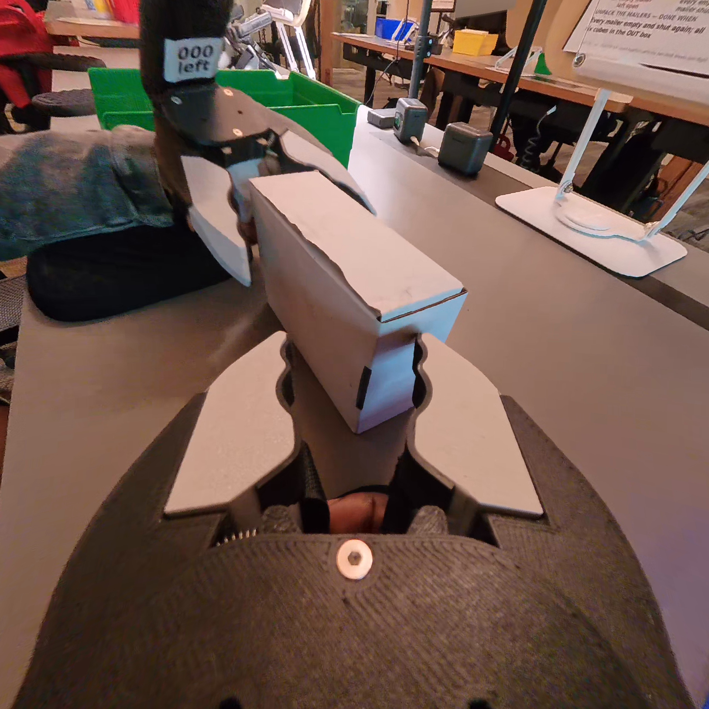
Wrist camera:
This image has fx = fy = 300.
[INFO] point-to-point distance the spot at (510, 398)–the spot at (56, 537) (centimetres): 22.5
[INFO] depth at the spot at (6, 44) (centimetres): 117.4
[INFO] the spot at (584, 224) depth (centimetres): 41.4
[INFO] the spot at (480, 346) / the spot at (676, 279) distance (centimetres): 30.7
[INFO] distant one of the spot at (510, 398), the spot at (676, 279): spot at (676, 279)
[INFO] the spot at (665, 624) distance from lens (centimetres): 14.9
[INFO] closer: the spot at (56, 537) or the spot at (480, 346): spot at (56, 537)
